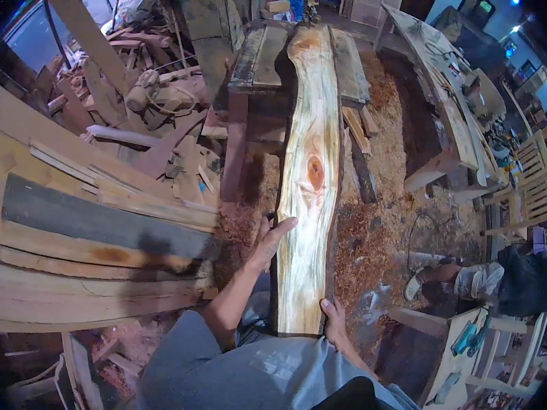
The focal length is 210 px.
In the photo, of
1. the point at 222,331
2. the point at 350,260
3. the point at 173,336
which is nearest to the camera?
the point at 173,336

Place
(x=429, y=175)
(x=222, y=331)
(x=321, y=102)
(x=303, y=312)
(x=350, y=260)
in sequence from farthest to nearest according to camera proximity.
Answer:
1. (x=429, y=175)
2. (x=350, y=260)
3. (x=321, y=102)
4. (x=303, y=312)
5. (x=222, y=331)

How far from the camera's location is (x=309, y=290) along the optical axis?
0.45m

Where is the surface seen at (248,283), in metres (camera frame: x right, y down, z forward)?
(-0.053, 0.168, 0.428)

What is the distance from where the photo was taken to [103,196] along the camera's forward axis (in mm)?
702

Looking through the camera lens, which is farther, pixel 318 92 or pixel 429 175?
pixel 429 175

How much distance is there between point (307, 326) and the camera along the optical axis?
1.392 feet

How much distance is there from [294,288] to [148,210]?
2.542 feet

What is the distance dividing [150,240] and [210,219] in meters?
0.55

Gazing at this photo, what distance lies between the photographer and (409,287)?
133.7cm

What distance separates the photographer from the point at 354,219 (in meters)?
1.49

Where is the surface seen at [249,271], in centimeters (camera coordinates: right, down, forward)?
(-5.2, 14.3, 43.1)

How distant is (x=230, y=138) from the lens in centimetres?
124.6

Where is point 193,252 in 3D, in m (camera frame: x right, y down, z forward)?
(-0.450, 0.266, 1.102)

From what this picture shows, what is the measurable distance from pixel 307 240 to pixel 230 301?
0.22m

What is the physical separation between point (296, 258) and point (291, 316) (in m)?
0.14

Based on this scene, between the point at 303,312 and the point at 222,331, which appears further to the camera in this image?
the point at 303,312

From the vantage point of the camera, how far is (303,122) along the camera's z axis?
21.24 inches

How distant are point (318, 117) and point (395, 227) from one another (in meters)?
1.35

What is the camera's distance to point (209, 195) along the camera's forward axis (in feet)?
4.81

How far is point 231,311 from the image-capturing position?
388 mm

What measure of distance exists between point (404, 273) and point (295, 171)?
4.866 feet

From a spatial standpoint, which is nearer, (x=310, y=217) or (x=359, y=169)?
(x=310, y=217)
